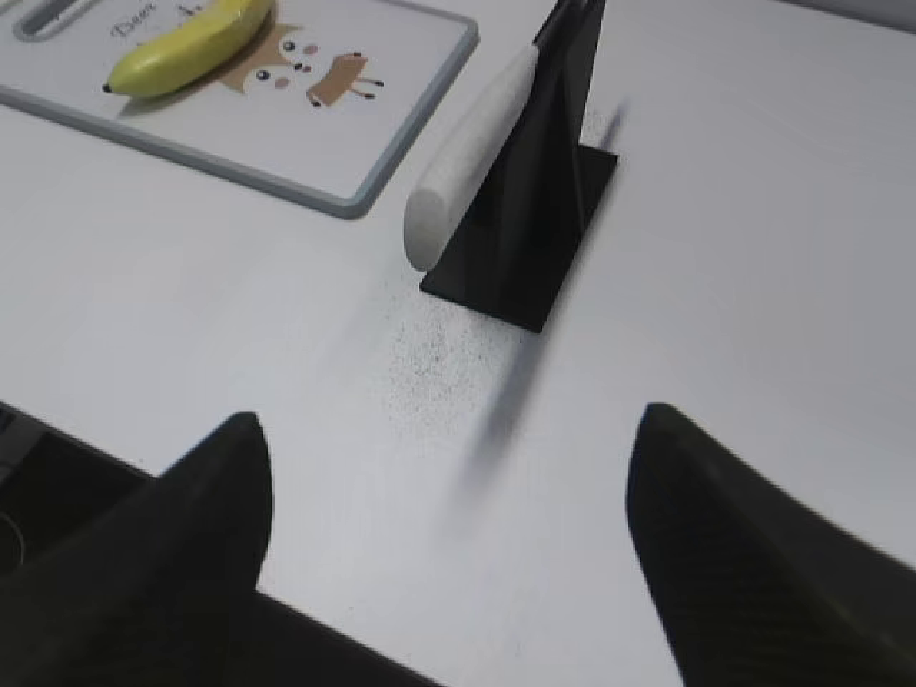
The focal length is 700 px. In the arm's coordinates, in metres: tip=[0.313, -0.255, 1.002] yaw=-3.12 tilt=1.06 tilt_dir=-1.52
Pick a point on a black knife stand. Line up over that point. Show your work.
Black knife stand: pixel (533, 185)
Where the gripper would land: below the image
Gap right in the image ≈ 0.041 m
Gap up in the image ≈ 0.237 m
Image right, in the arm's axes = (cos(yaw), sin(yaw)) = (cos(-3.12), sin(-3.12)) = (-1.000, -0.022)
Image up, in the arm's axes = (-sin(yaw), cos(yaw)) = (0.022, -1.000)
Move = gap right × image right + gap up × image up = 0.041 × (-1.000, -0.022) + 0.237 × (0.022, -1.000) = (-0.036, -0.238) m
Goal = tip + move = (0.313, -0.255) + (-0.036, -0.238) = (0.277, -0.493) m
Length of the move = √((-0.036)² + (-0.238)²) = 0.241 m
Lined up to begin with (within 0.02 m)? 0.241 ≥ 0.02, so no
